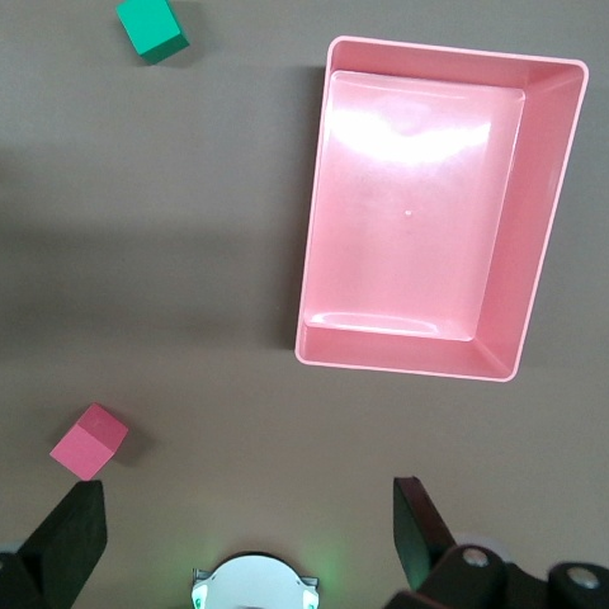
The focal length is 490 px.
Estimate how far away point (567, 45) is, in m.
0.525
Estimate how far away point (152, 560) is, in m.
0.733
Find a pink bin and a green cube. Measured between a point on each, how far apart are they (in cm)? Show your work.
Pink bin: at (440, 164), depth ~ 56.5 cm
Green cube: at (156, 34), depth ~ 48.7 cm
Offset in the image plane ~ 32.7 cm
Depth offset = 56.5 - 48.7 = 7.8 cm
Distance = sqrt(offset in the image plane**2 + depth offset**2) = sqrt(32.7**2 + 7.8**2) = 33.6 cm
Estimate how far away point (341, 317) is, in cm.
62.1
